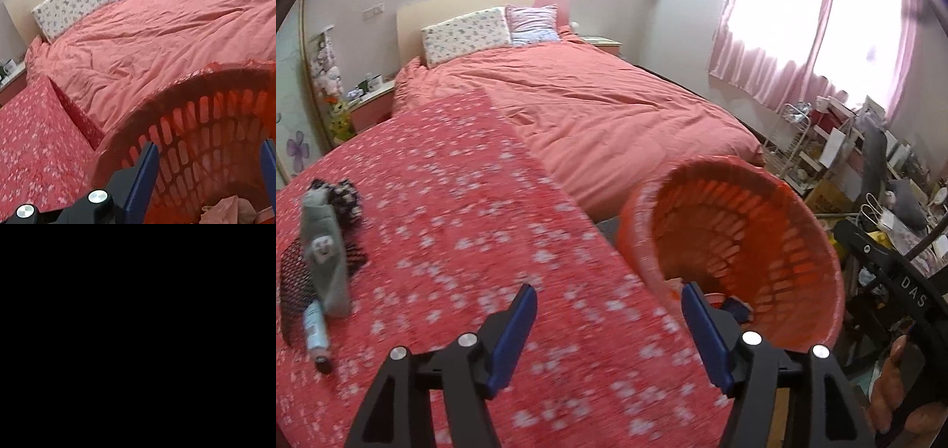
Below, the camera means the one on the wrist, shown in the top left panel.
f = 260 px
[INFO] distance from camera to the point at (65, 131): 38.4 centimetres
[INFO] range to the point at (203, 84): 29.0 centimetres
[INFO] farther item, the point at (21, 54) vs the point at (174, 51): the point at (21, 54)
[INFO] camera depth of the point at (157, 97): 30.6 centimetres
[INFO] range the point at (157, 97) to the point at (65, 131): 16.4 centimetres
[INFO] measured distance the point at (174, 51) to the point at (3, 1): 186.6 centimetres
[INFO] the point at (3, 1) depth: 192.1 centimetres
